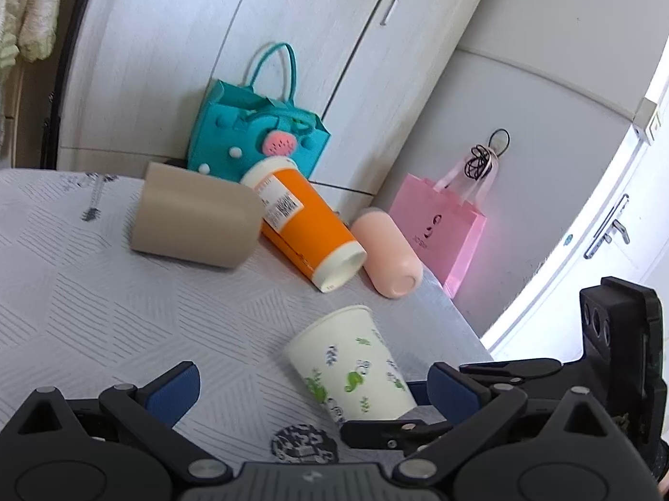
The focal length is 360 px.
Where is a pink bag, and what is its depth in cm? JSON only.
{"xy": [440, 220], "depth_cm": 95.0}
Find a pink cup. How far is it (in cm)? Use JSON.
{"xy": [392, 265], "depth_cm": 37.6}
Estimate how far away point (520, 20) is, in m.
0.735
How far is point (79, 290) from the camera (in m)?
0.226
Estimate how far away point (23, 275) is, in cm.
20.7
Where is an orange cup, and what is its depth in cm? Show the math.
Pixel: (301, 224)
Edges: (253, 166), (346, 281)
Size in pixels = √((346 - 253)² + (281 - 166)²) = 148 px
Physical size ≈ 15.1 cm
Distance from the camera = focal length · physical size / size in pixels = 360 · 15.1 / 148 = 36.7 cm
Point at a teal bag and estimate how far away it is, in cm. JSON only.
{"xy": [237, 120], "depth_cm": 67.4}
